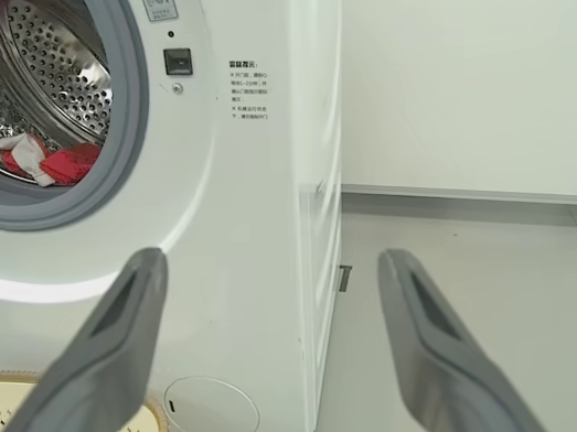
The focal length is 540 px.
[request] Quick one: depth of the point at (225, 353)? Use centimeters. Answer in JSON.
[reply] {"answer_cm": 53.2}
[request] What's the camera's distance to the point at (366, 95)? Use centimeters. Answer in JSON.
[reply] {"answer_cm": 98.8}
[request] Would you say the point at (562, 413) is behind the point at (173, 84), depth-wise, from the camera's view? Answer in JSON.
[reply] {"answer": true}
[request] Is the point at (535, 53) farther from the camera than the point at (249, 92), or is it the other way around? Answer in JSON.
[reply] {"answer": "point at (535, 53)"}
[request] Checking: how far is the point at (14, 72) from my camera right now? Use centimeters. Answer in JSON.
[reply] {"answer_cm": 79.4}
